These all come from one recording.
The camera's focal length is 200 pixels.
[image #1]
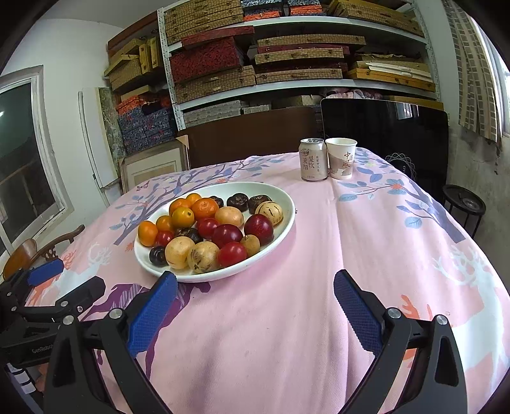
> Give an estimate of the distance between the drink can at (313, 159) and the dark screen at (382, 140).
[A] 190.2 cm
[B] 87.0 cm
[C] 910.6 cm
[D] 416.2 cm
[B] 87.0 cm
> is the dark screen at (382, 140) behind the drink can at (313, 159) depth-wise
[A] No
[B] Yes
[B] Yes
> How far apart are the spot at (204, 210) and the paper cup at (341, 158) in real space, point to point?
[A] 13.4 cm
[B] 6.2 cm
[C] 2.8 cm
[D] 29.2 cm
[D] 29.2 cm
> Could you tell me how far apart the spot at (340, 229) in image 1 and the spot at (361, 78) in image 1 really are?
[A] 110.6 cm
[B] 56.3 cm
[A] 110.6 cm
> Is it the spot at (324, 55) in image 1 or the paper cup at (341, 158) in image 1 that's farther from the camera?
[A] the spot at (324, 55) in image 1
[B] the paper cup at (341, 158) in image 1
[A] the spot at (324, 55) in image 1
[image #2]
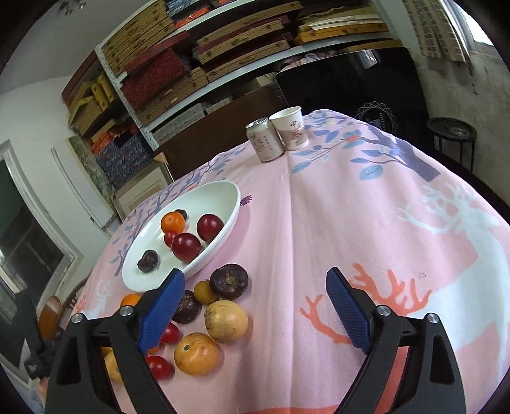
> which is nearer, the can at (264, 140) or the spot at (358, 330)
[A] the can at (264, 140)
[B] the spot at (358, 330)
[B] the spot at (358, 330)
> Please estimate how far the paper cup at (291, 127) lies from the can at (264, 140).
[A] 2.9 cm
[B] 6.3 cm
[B] 6.3 cm
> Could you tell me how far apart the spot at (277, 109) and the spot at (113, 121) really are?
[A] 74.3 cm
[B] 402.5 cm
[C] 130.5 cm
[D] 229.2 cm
[C] 130.5 cm
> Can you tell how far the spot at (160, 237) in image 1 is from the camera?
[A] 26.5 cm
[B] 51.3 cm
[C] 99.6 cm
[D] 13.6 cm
[A] 26.5 cm
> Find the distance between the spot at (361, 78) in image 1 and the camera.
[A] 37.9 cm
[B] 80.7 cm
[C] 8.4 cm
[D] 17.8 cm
[B] 80.7 cm
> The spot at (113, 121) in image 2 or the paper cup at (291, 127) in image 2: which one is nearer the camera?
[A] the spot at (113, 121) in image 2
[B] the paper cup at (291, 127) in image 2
[B] the paper cup at (291, 127) in image 2
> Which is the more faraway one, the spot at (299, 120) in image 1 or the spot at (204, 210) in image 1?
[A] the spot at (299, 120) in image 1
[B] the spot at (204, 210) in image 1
[A] the spot at (299, 120) in image 1
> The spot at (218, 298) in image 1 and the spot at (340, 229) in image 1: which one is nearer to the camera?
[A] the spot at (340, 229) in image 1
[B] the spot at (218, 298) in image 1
[B] the spot at (218, 298) in image 1
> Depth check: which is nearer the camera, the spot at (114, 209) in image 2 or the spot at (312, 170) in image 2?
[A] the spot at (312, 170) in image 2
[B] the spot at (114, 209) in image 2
[A] the spot at (312, 170) in image 2
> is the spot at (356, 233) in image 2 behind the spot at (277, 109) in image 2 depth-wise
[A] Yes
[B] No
[B] No
